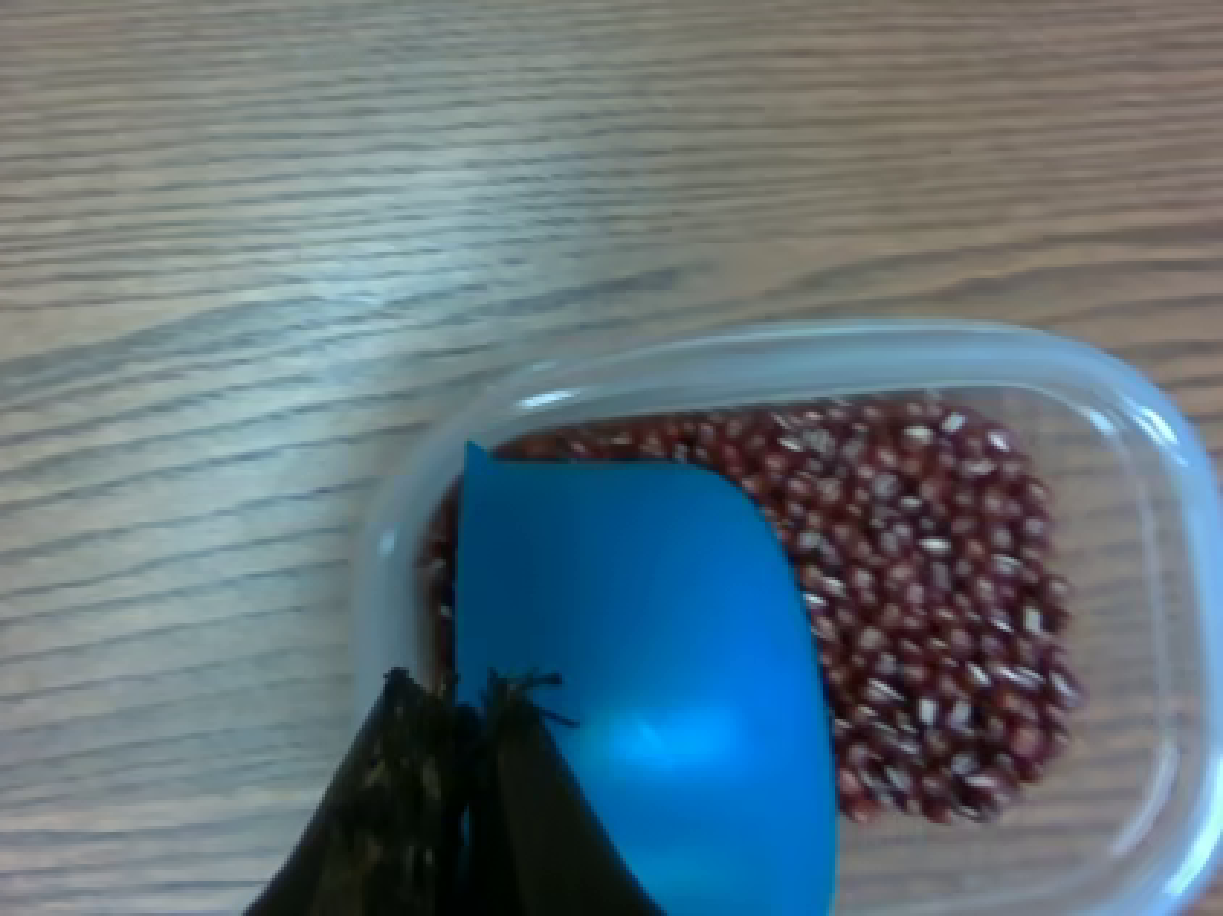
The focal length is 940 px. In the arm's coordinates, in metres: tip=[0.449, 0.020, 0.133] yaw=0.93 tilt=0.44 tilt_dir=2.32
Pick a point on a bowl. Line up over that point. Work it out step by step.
Bowl: at (1108, 844)
Going straight down, the gripper lands at: (433, 535)
Error right in the picture ~ 0.175 m
Error up in the picture ~ -0.083 m
Picture right, in the arm's axes = (cos(yaw), sin(yaw)) = (cos(0.93), sin(0.93)) = (0.598, 0.802)
Picture up, in the arm's axes = (-sin(yaw), cos(yaw)) = (-0.802, 0.598)
Move = error right * picture right + error up * picture up = 0.175 * (0.598, 0.802) + (-0.083) * (-0.802, 0.598) = (0.171, 0.091) m
Goal = tip + move = (0.449, 0.020) + (0.171, 0.091) = (0.620, 0.111) m
Length of the move = sqrt(0.171**2 + 0.091**2) = 0.194 m
Lined up to begin with (within 0.02 m)? 0.194 >= 0.02, so no
